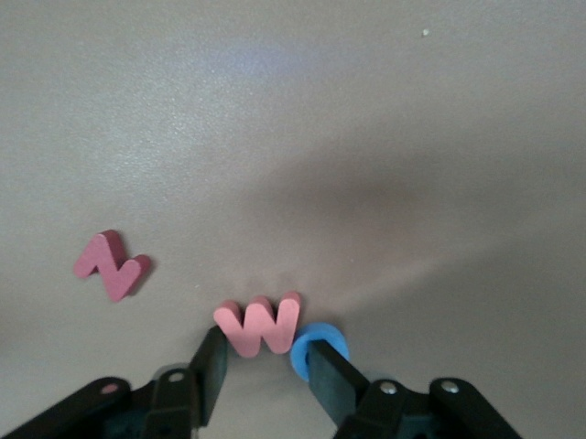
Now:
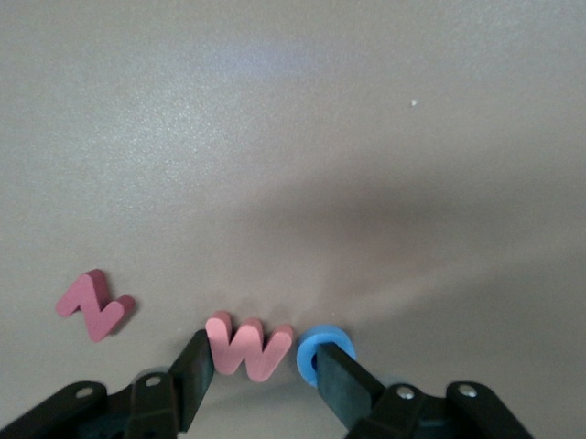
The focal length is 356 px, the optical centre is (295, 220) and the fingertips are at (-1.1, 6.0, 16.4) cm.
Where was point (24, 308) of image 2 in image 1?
[42, 272]
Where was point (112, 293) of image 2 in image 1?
[127, 252]
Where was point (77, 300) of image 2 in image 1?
[93, 261]
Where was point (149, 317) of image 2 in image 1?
[166, 276]
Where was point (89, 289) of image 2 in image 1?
[104, 249]
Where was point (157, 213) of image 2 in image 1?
[166, 182]
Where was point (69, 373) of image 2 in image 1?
[91, 337]
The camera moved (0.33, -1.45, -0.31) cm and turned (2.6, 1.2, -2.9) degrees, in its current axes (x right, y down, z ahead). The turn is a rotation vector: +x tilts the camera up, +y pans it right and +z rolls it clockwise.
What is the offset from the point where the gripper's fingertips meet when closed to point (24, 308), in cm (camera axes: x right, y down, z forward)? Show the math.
Match in image 1: (42, 272)
Lens distortion: small
With the camera's turn undone = (42, 272) rotated by (-2.6, -1.2, 2.9) degrees = (26, 276)
Shift in y = 276 − 308 = -32 px
Pixels from centre = 276 − 220 = 56 px
Depth = (focal length × move down − pixels from centre × move ahead) / shift = (356 × (-1.45) − 56 × (-0.31)) / (-32) = (-516.2 − (-17.36)) / (-32) = -498.84 / (-32) = 15.6 cm
Right of the camera ≈ -12.1 cm
Down from the camera ≈ 3.9 cm
Offset = (right, down, depth) − fingertips = (-12.1, 3.9, 15.6) − (-1.1, 6.0, 16.4) = (-11.0, -2.1, -0.8) cm
Would closing now pinch that exact spot? no
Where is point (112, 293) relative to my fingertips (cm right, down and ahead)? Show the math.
Match in image 1: (127, 252)
Lens distortion: small
With the camera's turn undone = (127, 252) rotated by (-2.6, -1.2, 2.9) degrees = (115, 260)
Shift in y = 260 − 293 = -33 px
Pixels from centre = 260 − 220 = 40 px
Depth = (focal length × move down − pixels from centre × move ahead) / shift = (356 × (-1.45) − 40 × (-0.31)) / (-33) = (-516.2 − (-12.4)) / (-33) = -503.8 / (-33) = 15.3 cm
Right of the camera = (x − centre x) × depth / focal length = (112 − 295) × 15.3 / 356 = -7.9 cm
Down from the camera = (y − centre y) × depth / focal length = (293 − 220) × 15.3 / 356 = 3.1 cm
Offset = (right, down, depth) − fingertips = (-7.9, 3.1, 15.3) − (-1.1, 6.0, 16.4) = (-6.8, -2.9, -1.1) cm
Would closing now pinch that exact spot? no
